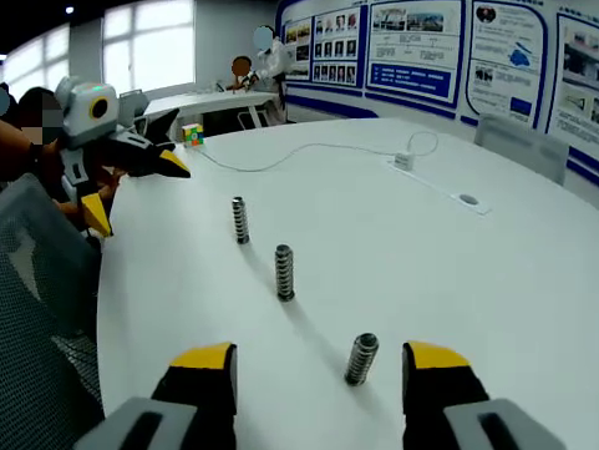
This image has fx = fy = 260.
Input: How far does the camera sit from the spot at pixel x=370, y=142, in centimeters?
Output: about 71.1 centimeters
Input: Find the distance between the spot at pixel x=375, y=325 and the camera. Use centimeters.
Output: about 21.5 centimeters
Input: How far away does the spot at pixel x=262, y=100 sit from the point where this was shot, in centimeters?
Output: about 207.3 centimeters
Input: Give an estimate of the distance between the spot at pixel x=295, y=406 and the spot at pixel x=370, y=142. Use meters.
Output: about 0.697 meters
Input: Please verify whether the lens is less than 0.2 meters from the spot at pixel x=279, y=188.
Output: no
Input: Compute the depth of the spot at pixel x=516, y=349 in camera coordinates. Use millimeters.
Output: about 166 millimeters
